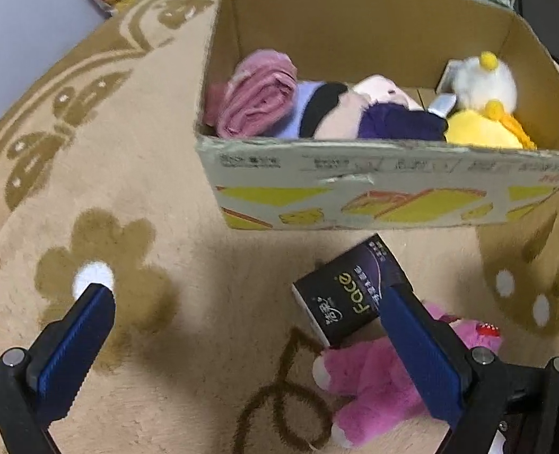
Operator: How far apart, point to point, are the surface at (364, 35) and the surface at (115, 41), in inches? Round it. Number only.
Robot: 13
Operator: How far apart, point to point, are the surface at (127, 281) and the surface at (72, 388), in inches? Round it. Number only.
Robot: 6
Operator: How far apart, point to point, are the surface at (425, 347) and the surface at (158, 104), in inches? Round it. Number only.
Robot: 11
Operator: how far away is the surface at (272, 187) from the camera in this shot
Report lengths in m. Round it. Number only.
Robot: 0.16
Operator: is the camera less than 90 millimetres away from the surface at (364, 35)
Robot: no
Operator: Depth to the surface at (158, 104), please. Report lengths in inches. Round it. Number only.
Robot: 11
